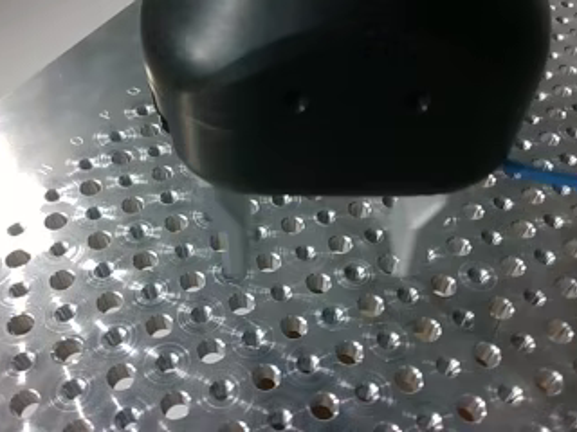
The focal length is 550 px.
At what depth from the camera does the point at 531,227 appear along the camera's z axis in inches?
8.50

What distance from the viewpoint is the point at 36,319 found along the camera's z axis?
0.596 feet

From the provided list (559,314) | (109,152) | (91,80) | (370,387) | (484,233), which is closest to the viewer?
(370,387)

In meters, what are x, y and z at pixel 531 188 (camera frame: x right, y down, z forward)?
(0.101, -0.012, 0.230)

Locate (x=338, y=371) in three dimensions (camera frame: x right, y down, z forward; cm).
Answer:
(1.6, 5.0, 17.4)

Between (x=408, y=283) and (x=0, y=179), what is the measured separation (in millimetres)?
166

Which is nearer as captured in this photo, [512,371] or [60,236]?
[512,371]

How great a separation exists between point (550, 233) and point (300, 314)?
4.14 inches

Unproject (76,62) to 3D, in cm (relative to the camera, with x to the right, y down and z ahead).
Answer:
(-10.6, -7.7, 27.6)

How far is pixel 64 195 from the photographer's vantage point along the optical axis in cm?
21.8

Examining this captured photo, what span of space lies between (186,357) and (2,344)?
0.059 meters

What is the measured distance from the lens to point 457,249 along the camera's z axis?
20.9cm

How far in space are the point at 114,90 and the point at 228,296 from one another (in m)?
0.129

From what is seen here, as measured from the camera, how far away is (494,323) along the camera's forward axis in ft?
0.615

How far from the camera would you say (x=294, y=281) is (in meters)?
0.196

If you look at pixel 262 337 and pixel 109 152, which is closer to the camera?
pixel 262 337

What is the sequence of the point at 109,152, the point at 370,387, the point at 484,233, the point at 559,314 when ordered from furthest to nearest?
the point at 109,152 > the point at 484,233 > the point at 559,314 > the point at 370,387

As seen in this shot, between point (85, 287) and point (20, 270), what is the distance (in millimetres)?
25

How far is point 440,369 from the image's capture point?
6.95 inches

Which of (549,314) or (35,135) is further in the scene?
(35,135)

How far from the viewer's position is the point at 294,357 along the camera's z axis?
0.579 ft

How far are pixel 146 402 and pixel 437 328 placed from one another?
0.097m

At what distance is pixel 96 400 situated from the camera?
0.165m
